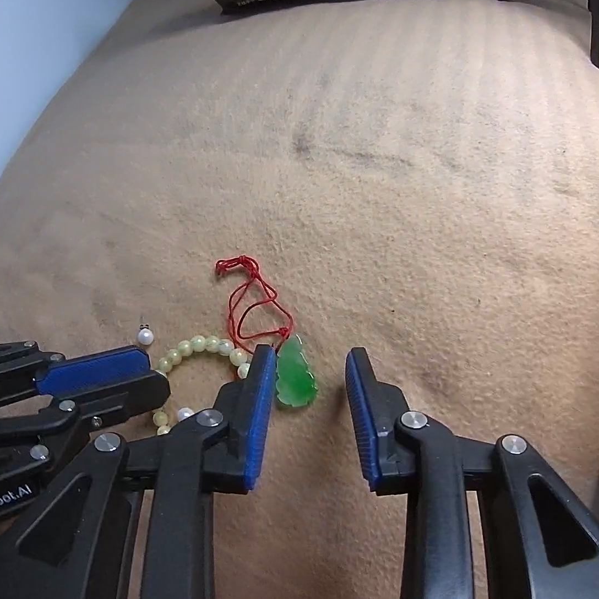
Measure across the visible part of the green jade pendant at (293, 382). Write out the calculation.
Real size ≈ 2.7 cm
Endpoints: (281, 346), (302, 406)
Apparent size = √((302 − 281)² + (406 − 346)²) = 64 px
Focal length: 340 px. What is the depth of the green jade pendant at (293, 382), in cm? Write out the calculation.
Depth = focal length × real size / apparent size = 340 × 2.7 / 64 = 14.3 cm
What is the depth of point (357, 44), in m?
0.215
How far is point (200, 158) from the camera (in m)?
0.205
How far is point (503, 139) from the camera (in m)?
0.155
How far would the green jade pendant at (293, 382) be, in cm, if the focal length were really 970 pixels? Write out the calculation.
Depth = focal length × real size / apparent size = 970 × 2.7 / 64 = 40.9 cm
